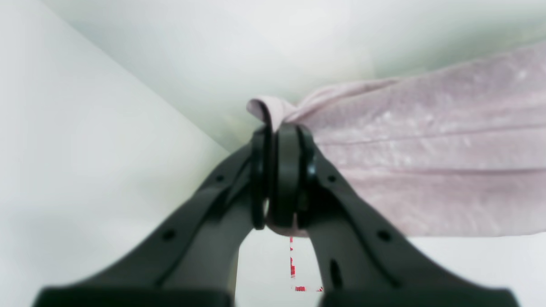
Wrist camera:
(1) How far from the camera would you say the spot at (181, 90) is?
(A) 0.714 m
(B) 1.234 m
Solution: A
(2) If I'm looking through this camera, how far away is the spot at (150, 166)?
(A) 0.660 m
(B) 0.464 m
(C) 0.327 m
(D) 0.939 m
Solution: A
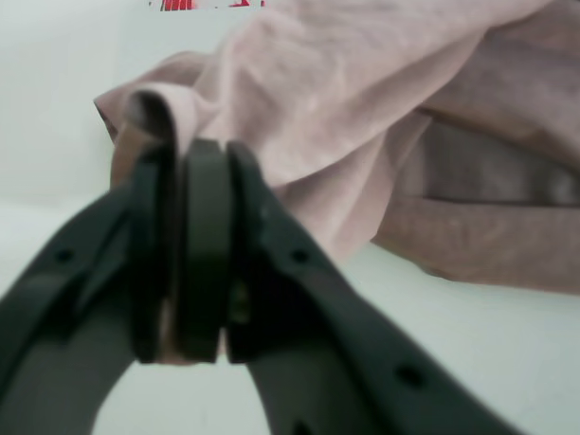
(3) How far from the camera would you say the spot at (543, 69) is?
(A) 0.120 m
(B) 0.249 m
(C) 1.079 m
(D) 0.519 m
Solution: B
(4) If I'm looking through this camera, how far away is the spot at (342, 316)?
(A) 0.133 m
(B) 0.075 m
Solution: B
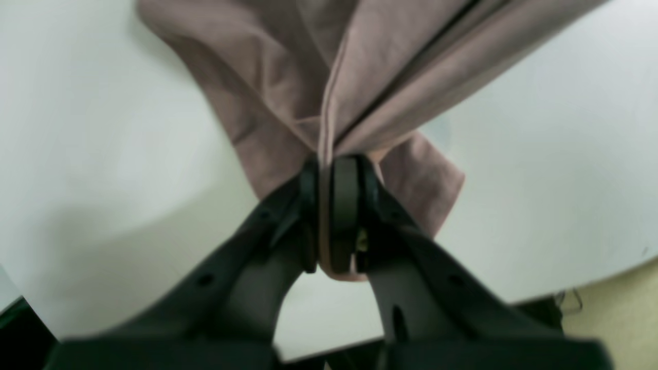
(5) How far from the camera would you say the spot at (134, 184) is?
(A) 0.196 m
(B) 0.107 m
Solution: A
(6) If I'm looking through this camera, how far away is the spot at (185, 64)?
(A) 0.066 m
(B) 0.244 m
(C) 0.158 m
(D) 0.102 m
Solution: C
